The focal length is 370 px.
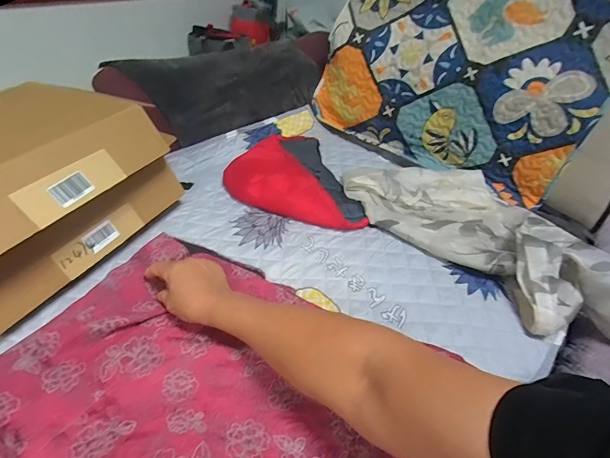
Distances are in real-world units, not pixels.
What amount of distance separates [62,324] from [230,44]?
2062mm

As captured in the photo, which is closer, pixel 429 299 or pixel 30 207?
pixel 30 207

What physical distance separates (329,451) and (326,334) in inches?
6.00

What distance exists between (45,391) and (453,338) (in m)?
0.525

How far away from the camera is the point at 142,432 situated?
1.326ft

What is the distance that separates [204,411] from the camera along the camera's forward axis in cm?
42.7

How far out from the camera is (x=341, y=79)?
1085 millimetres

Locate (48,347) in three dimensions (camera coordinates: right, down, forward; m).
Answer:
(-0.316, 0.146, 0.458)

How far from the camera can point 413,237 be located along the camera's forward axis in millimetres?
686

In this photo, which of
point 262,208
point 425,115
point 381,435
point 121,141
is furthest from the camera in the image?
point 425,115

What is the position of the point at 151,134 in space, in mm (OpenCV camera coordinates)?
(-255, -157, 616)

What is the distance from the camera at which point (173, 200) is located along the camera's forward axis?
69.0cm

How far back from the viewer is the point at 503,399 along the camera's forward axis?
235mm

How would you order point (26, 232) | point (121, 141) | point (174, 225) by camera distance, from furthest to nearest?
point (174, 225)
point (121, 141)
point (26, 232)

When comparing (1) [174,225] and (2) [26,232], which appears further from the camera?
(1) [174,225]

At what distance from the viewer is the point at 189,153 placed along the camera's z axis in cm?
86.6

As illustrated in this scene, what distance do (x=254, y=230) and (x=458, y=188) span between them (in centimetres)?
45.3

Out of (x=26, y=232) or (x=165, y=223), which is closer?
(x=26, y=232)

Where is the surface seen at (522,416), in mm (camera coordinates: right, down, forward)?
(129, 112, 221)

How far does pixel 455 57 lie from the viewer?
0.895 m

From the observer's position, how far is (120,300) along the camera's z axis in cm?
53.5

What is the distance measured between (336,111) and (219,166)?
436 mm

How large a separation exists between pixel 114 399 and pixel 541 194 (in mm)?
911
